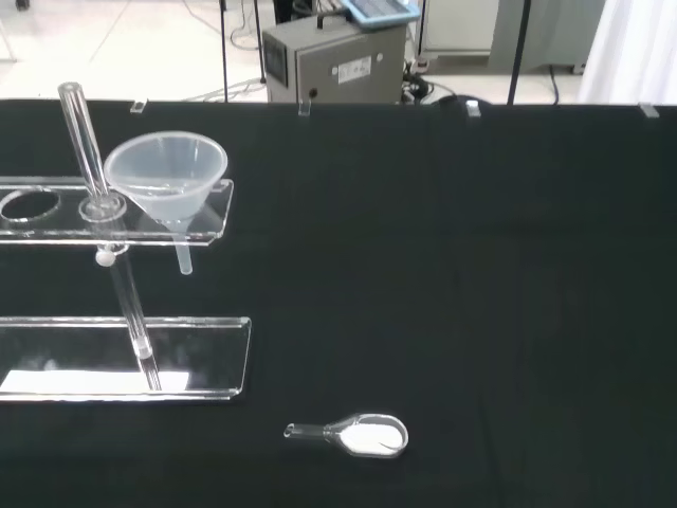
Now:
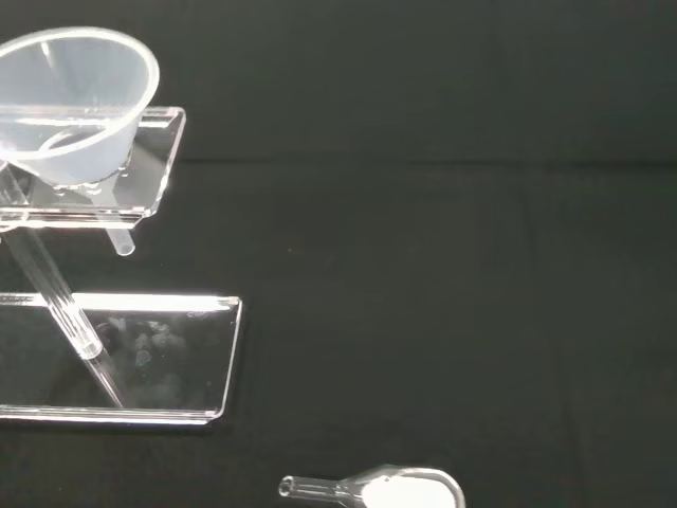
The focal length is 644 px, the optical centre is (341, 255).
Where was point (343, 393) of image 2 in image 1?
[325, 377]
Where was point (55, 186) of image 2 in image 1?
[157, 221]
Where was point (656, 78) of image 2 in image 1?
[542, 174]
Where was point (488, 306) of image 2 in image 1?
[424, 322]
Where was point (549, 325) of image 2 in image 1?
[465, 333]
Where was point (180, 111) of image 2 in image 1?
[229, 182]
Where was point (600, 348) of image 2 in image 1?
[499, 346]
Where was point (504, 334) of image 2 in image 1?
[434, 339]
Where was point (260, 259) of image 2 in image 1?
[262, 294]
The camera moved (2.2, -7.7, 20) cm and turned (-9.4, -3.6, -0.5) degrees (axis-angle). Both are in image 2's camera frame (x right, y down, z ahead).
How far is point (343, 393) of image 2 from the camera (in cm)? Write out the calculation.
In image 1: (325, 377)
Lens distortion: small
Corrected for the turn = (325, 377) rotated by (9.4, 3.6, 0.5) degrees = (365, 270)
Shift in y = 270 - 393 = -123 px
Pixels from centre = 270 - 255 = 15 px
Depth = (focal length · move down - pixels from centre · move ahead) / shift = (644 · (-7.7) - 15 · 20) / (-123) = (-4958.8 - 300) / (-123) = -5258.8 / (-123) = 42.8 cm
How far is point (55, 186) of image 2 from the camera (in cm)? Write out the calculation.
In image 1: (157, 221)
Lens distortion: small
Corrected for the turn = (157, 221) rotated by (9.4, 3.6, 0.5) degrees = (197, 113)
Shift in x = 197 - 55 = 142 px
Pixels from centre = 197 - 341 = -144 px
Depth = (focal length · move right - pixels from centre · move ahead) / shift = (644 · 2.2 - (-144) · 20) / 142 = (1416.8 - (-2880)) / 142 = 4296.8 / 142 = 30.3 cm
